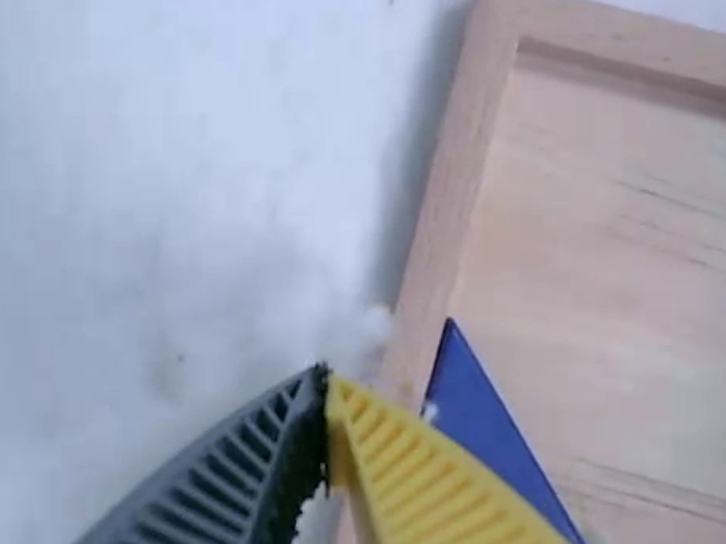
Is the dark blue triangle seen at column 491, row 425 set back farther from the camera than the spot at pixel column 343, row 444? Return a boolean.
True
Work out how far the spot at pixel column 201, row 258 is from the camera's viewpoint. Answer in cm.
14.4
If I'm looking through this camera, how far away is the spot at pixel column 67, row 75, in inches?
5.6
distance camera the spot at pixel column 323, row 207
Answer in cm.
14.3
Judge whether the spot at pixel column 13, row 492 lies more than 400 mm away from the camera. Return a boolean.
False
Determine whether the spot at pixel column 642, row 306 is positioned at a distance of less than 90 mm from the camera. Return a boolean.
False
